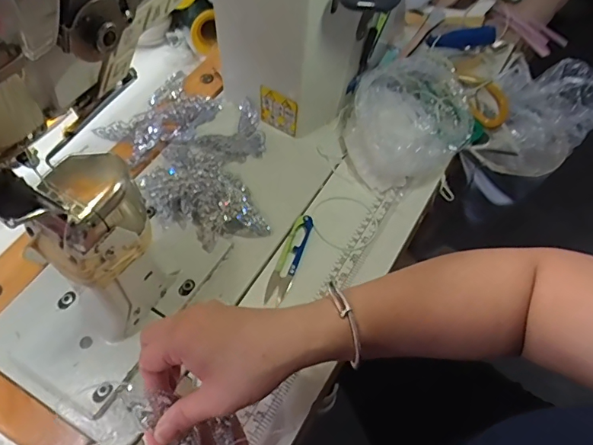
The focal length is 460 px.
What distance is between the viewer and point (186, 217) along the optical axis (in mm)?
492

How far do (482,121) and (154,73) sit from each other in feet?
1.468

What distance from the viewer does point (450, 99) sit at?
0.523m

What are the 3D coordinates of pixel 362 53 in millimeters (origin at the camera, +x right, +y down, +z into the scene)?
(77, -195, 533)

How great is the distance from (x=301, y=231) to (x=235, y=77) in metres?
0.196

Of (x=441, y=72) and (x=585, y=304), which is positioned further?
(x=441, y=72)

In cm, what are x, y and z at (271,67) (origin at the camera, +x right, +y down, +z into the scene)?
(-2.6, -16.3, 48.9)

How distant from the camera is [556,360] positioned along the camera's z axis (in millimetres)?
315

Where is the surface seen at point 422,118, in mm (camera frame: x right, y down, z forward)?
(150, -124, 545)

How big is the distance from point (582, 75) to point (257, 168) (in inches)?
15.78

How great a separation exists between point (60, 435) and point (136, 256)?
17.6 centimetres

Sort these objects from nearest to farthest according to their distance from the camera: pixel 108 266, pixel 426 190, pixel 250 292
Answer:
1. pixel 108 266
2. pixel 250 292
3. pixel 426 190

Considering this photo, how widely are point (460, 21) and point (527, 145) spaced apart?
220mm

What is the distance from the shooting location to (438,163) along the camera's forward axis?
20.06 inches

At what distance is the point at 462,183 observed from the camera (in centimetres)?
60.8

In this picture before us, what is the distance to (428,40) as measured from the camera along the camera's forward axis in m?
0.631

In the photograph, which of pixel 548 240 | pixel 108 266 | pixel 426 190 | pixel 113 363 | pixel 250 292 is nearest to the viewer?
pixel 108 266

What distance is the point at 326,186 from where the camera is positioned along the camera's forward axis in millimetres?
535

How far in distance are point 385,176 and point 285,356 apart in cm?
28.5

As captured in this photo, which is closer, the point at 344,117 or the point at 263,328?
the point at 263,328

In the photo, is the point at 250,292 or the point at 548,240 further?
the point at 548,240

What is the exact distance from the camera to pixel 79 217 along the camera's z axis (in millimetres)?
301

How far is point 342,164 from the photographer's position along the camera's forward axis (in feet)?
1.789
